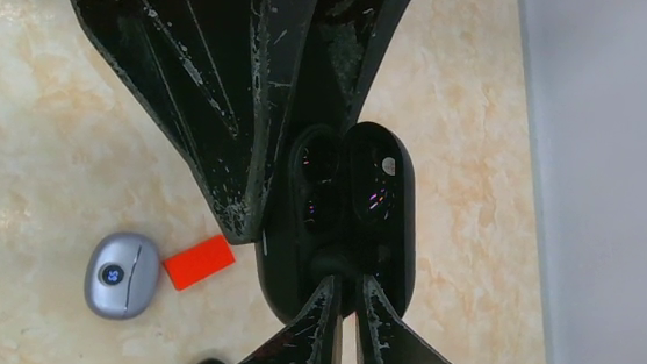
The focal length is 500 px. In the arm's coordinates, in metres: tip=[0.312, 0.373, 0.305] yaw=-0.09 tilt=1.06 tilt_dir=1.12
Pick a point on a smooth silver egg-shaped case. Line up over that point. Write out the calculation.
Smooth silver egg-shaped case: pixel (124, 255)
Going straight down, the gripper lands at: (161, 270)
Offset right in the image ~ -0.026 m
Offset up in the image ~ 0.012 m
Image right, in the arm's axes = (cos(yaw), sin(yaw)) = (cos(-0.09), sin(-0.09)) = (0.996, -0.090)
Image up, in the arm's axes = (-sin(yaw), cos(yaw)) = (0.090, 0.996)
Move = offset right * image right + offset up * image up = -0.026 * (0.996, -0.090) + 0.012 * (0.090, 0.996) = (-0.025, 0.014) m
Goal = tip + move = (0.312, 0.373) + (-0.025, 0.014) = (0.287, 0.387) m
Length of the move = sqrt((-0.025)**2 + 0.014**2) = 0.029 m
Already lined up (within 0.02 m)? 0.029 >= 0.02, so no
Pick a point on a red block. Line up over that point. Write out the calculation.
Red block: pixel (196, 263)
Going straight down, the gripper lands at: (161, 270)
Offset right in the image ~ 0.028 m
Offset up in the image ~ 0.006 m
Image right, in the arm's axes = (cos(yaw), sin(yaw)) = (cos(-0.09), sin(-0.09)) = (0.996, -0.090)
Image up, in the arm's axes = (-sin(yaw), cos(yaw)) = (0.090, 0.996)
Move = offset right * image right + offset up * image up = 0.028 * (0.996, -0.090) + 0.006 * (0.090, 0.996) = (0.028, 0.003) m
Goal = tip + move = (0.312, 0.373) + (0.028, 0.003) = (0.340, 0.376) m
Length of the move = sqrt(0.028**2 + 0.003**2) = 0.028 m
Already lined up (within 0.02 m)? 0.028 >= 0.02, so no
